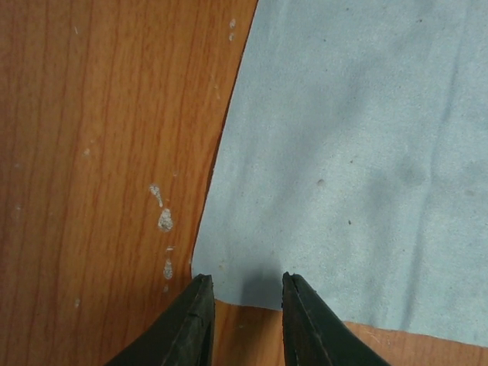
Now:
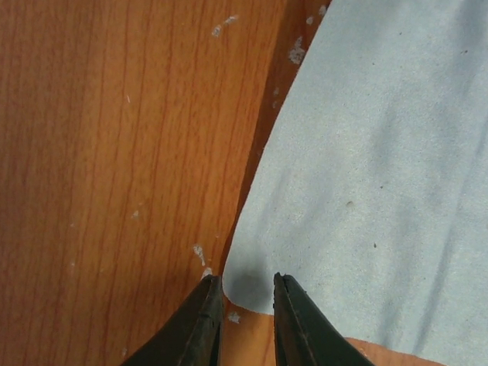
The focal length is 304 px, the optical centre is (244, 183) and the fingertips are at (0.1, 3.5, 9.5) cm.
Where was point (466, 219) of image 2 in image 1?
[443, 186]
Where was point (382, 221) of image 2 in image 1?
[354, 197]
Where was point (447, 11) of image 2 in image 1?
out of view
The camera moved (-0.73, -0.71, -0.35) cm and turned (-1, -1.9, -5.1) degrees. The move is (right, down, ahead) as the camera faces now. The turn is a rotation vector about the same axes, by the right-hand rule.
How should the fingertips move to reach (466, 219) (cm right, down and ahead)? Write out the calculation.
In image 1: (443, 186)
Lens distortion: small
Without the rotation = (443, 186) rotated by (1, 1.9, 5.1) degrees = (457, 199)
Disparity in y = 199 - 219 = -20 px
Pixels from centre = 199 - 183 = 16 px
Depth = (focal length · move down - pixels from centre · move ahead) / disparity = (304 · (-0.71) - 16 · (-0.35)) / (-20) = (-215.84 - (-5.6)) / (-20) = -210.24 / (-20) = 10.5 cm
Right of the camera = (x - centre x) · depth / focal length = (466 - 244) · 10.5 / 304 = 7.7 cm
Down from the camera = (y - centre y) · depth / focal length = (219 - 183) · 10.5 / 304 = 1.2 cm
Offset = (right, down, depth) - fingertips = (7.7, 1.2, 10.5) - (0.1, 3.5, 9.5) = (7.6, -2.3, 1.0) cm
Would closing now pinch that exact spot? no
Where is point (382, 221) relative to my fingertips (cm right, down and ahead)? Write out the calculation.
In image 1: (354, 197)
Lens distortion: small
Without the rotation = (354, 197) rotated by (1, 1.9, 5.1) degrees = (364, 202)
Disparity in y = 202 - 221 = -19 px
Pixels from centre = 202 - 183 = 19 px
Depth = (focal length · move down - pixels from centre · move ahead) / disparity = (304 · (-0.71) - 19 · (-0.35)) / (-19) = (-215.84 - (-6.65)) / (-19) = -209.19 / (-19) = 11.0 cm
Right of the camera = (x - centre x) · depth / focal length = (382 - 244) · 11.0 / 304 = 5.0 cm
Down from the camera = (y - centre y) · depth / focal length = (221 - 183) · 11.0 / 304 = 1.4 cm
Offset = (right, down, depth) - fingertips = (5.0, 1.4, 11.0) - (0.1, 3.5, 9.5) = (4.9, -2.1, 1.5) cm
Would closing now pinch that exact spot? no
